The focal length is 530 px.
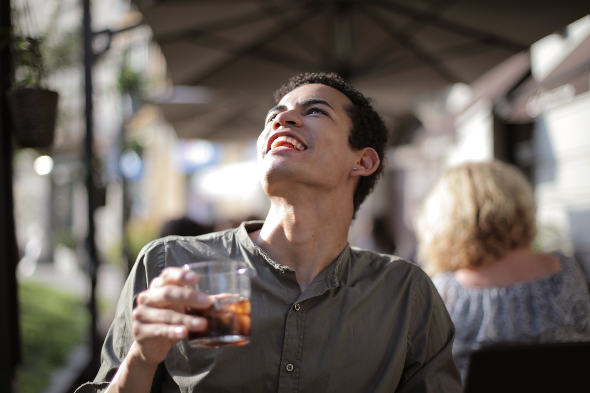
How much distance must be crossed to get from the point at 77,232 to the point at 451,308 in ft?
42.6

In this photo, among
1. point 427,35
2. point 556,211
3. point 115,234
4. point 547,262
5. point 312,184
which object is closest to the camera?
point 312,184

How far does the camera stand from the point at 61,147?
19.0 feet

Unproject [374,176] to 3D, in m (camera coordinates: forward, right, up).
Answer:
(2.46, 0.37, 0.09)

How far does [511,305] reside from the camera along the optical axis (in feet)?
8.08

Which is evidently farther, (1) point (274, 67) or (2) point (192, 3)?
(1) point (274, 67)

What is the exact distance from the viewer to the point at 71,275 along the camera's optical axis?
500 inches

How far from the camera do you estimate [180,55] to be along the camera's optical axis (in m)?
4.69

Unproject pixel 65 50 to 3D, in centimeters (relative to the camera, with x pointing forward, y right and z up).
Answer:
(397, -174, 111)

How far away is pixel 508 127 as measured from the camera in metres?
6.64

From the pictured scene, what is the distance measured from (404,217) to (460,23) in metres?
6.86

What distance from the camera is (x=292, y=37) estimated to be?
5018 mm

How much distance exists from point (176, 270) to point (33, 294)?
19.6ft

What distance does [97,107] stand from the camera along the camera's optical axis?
9768 millimetres

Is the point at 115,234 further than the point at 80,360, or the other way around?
the point at 115,234

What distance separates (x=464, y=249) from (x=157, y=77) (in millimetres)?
6221

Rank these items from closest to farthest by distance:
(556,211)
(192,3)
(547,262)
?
(547,262), (192,3), (556,211)

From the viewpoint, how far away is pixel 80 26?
14.8ft

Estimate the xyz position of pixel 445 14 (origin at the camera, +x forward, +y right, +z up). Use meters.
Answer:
(4.23, 1.20, 1.46)

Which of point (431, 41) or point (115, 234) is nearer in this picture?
point (431, 41)

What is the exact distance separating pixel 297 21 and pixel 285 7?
0.32 m

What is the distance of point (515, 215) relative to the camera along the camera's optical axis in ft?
8.71

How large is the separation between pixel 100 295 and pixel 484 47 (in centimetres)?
710
